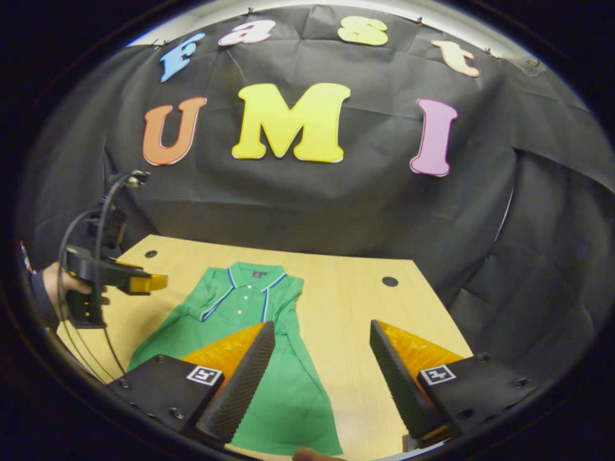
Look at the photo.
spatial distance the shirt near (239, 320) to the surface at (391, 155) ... 65.0 centimeters
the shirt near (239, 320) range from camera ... 40.1 centimeters
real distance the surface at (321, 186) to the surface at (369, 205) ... 16.4 centimeters
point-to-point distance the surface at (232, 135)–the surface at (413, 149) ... 58.3 centimeters
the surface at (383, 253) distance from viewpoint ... 72.1 centimeters
